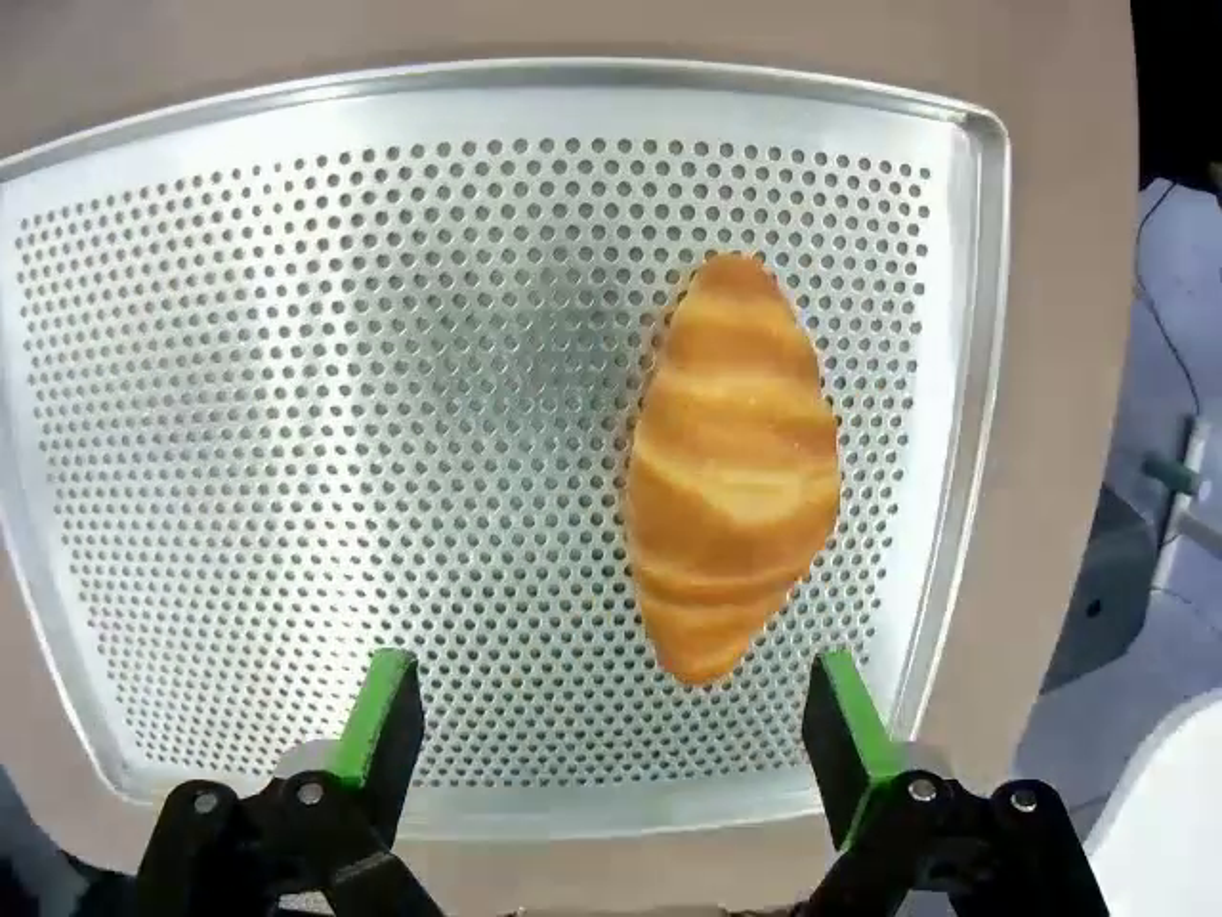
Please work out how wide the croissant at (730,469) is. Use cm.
6.6

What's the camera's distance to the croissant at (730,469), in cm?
19.1

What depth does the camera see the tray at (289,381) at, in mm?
218

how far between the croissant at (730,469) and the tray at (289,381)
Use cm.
14.9

